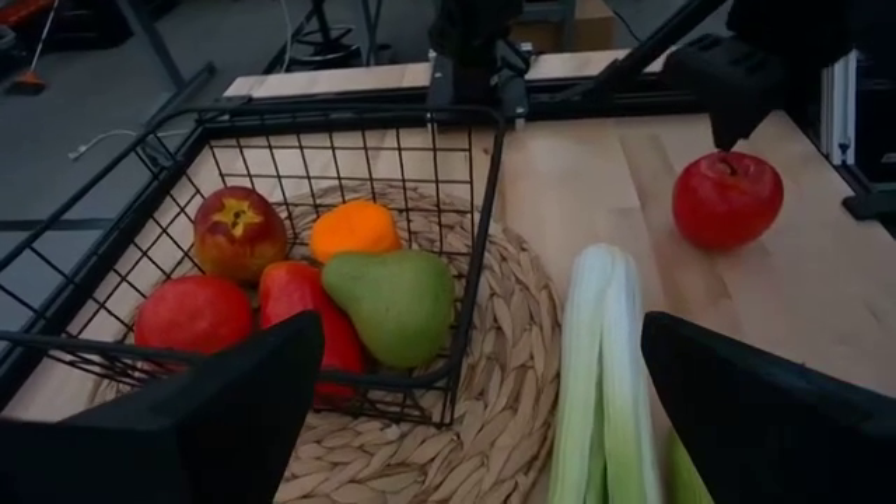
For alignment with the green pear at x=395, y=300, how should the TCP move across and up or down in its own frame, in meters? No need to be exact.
0.05 m left, 0.07 m down
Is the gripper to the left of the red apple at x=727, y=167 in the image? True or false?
True
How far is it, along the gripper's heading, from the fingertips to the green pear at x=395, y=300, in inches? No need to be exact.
6 in
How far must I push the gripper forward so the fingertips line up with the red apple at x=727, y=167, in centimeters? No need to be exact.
27 cm
